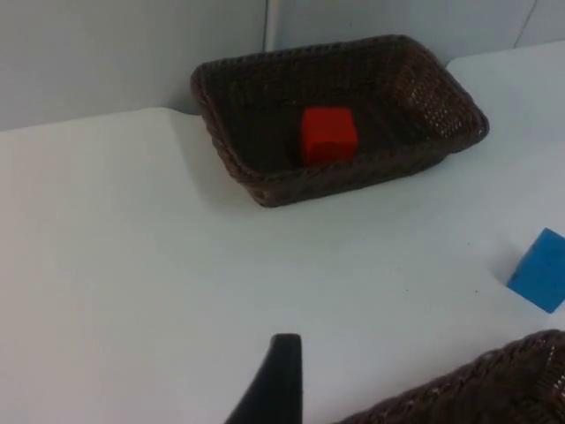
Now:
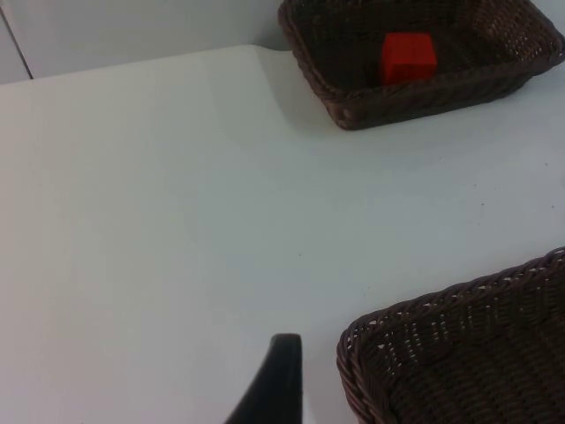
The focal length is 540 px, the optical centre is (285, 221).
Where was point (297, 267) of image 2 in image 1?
[212, 373]
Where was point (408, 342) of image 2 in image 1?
out of view
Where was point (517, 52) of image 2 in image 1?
[437, 124]
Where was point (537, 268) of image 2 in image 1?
[464, 377]
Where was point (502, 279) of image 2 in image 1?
[431, 391]
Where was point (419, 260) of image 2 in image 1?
[344, 358]
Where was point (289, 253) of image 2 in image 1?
[202, 357]
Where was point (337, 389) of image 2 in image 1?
out of view
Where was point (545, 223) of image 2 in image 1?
[470, 310]
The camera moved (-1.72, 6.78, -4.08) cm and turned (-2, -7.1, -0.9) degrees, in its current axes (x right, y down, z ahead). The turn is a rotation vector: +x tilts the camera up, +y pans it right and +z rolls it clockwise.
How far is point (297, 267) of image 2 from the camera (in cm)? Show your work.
Same point in image 1: (212, 373)
Lens distortion: small
Without the rotation = (212, 373) rotated by (2, 7.1, 0.9) degrees = (278, 351)
Parallax in y = 351 - 267 = 84 px
Pixels from centre = 351 - 221 = 130 px
Depth = (focal length * move down - pixels from centre * move ahead) / parallax = (540 * 6.78 - 130 * (-4.08)) / 84 = (3661.2 - (-530.4)) / 84 = 4191.6 / 84 = 49.9 cm
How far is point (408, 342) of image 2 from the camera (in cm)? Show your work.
Same point in image 1: out of view, so can't triangulate
Depth ≈ 42.0 cm
